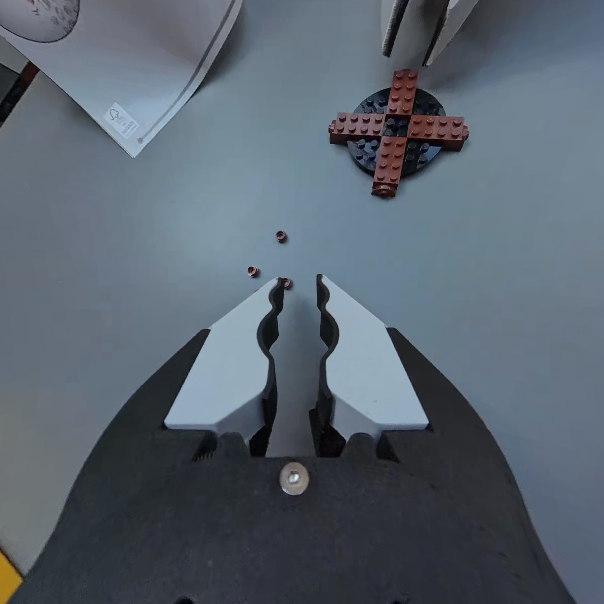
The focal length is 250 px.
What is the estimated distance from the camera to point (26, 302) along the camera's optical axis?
8.24 inches

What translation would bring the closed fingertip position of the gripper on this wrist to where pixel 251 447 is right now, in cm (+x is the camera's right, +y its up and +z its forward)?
(-3.2, -10.8, 1.0)

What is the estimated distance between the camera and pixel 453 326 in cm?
15.4

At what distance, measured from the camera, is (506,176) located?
6.27 inches

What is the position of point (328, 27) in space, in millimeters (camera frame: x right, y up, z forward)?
(21, 212, 195)

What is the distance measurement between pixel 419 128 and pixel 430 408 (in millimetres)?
173

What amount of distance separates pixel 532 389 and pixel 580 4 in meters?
0.248

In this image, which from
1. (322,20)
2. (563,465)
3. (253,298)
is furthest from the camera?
(322,20)

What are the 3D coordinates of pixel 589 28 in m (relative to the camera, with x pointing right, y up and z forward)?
(0.183, 0.175, 0.162)

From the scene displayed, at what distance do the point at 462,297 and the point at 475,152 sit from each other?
0.314 ft

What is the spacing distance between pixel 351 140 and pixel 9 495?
35.8 centimetres

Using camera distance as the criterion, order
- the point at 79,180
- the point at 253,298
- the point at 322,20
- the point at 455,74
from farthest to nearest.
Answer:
the point at 79,180
the point at 322,20
the point at 455,74
the point at 253,298

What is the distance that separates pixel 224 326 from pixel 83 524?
0.060 metres

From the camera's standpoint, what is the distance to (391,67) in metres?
0.182

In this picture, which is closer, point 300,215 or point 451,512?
point 451,512

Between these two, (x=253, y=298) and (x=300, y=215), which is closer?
(x=253, y=298)

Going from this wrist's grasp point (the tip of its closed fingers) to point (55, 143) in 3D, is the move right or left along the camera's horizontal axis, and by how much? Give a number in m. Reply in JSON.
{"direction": "left", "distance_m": 0.221}

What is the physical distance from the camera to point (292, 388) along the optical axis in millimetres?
165

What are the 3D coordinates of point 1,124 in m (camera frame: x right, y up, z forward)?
(-0.296, 0.175, 0.250)

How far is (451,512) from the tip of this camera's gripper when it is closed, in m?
0.122

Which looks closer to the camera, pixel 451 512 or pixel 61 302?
pixel 451 512

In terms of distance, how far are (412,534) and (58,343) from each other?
0.262 m

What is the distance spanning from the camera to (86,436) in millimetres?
184

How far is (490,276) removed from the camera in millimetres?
154

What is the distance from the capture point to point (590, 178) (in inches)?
5.94

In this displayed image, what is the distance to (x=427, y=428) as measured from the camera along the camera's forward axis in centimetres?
6.3

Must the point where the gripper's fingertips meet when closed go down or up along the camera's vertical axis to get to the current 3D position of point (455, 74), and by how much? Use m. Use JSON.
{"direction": "up", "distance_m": 0.141}
